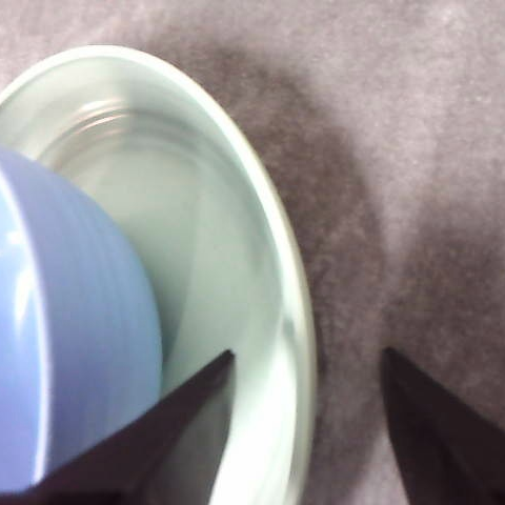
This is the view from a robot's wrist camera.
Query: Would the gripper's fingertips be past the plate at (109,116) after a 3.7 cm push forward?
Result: No
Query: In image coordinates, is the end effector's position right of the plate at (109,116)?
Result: Yes
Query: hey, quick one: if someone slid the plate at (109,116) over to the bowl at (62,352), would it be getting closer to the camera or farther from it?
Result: closer
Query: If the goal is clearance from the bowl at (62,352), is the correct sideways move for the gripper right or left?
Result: right
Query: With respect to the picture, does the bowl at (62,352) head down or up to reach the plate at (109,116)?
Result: up
